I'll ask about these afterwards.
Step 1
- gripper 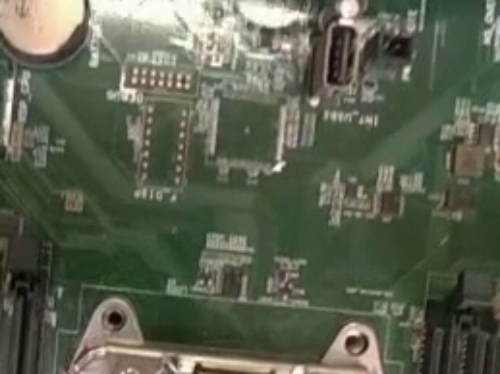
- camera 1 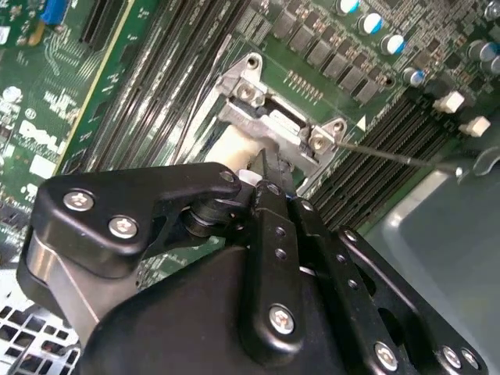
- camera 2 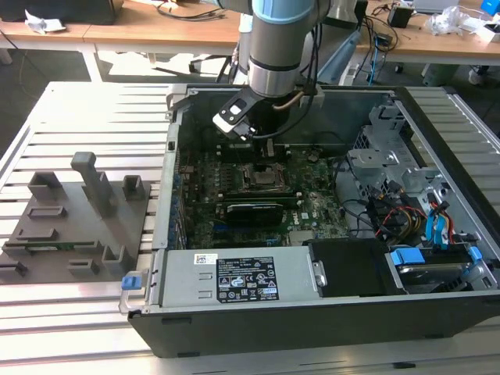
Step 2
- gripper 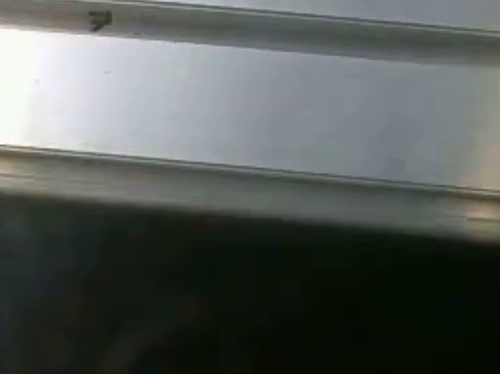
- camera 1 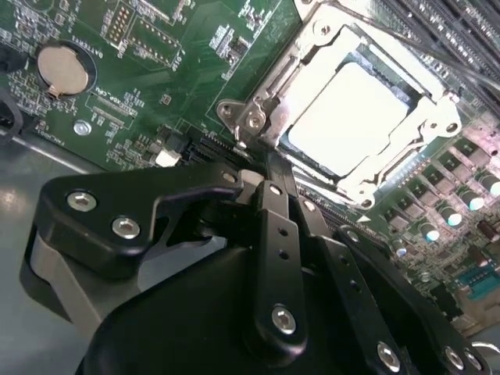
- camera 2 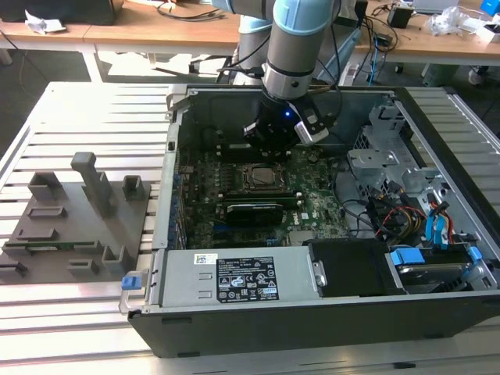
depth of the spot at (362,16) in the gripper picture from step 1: 18 cm
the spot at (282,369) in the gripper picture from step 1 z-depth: 17 cm
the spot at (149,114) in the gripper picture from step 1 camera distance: 18 cm
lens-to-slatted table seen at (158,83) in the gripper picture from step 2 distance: 20 cm
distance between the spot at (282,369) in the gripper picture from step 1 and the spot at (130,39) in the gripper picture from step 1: 8 cm
